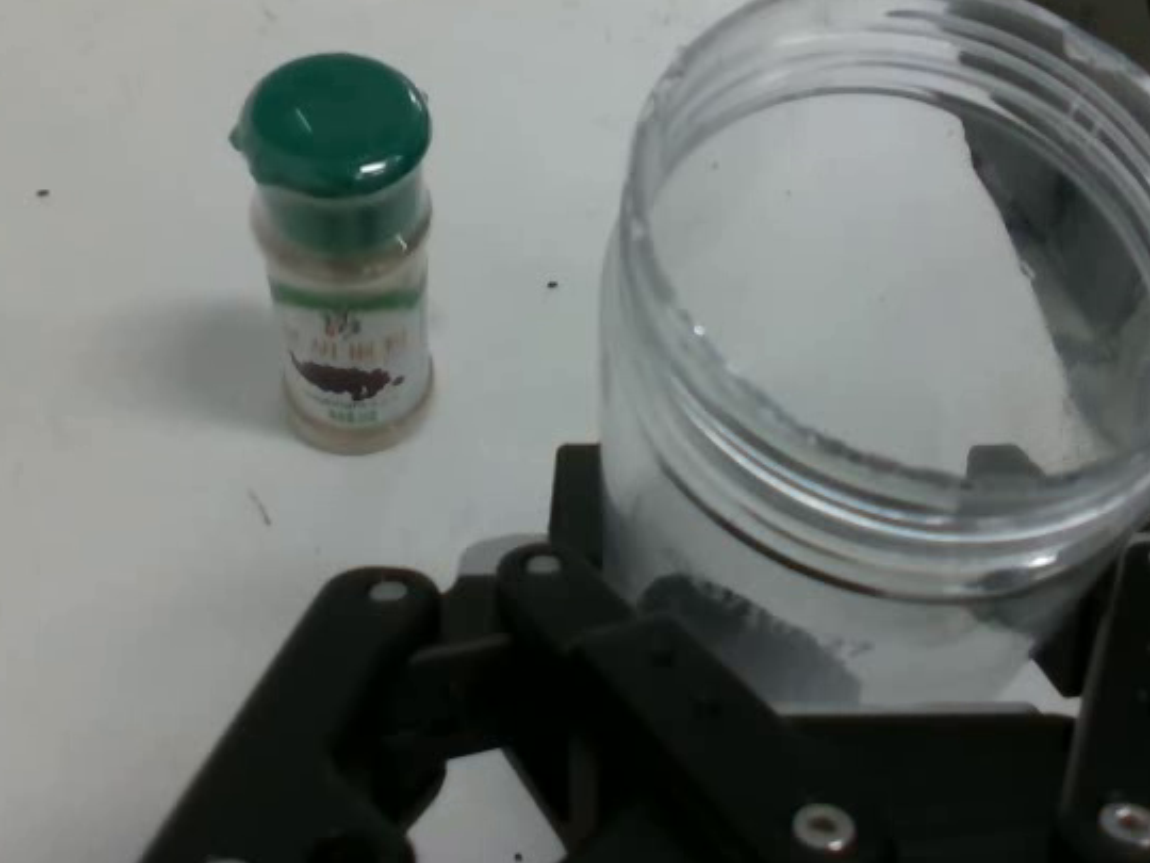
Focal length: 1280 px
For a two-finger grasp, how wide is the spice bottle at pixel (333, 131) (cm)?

3.3 centimeters

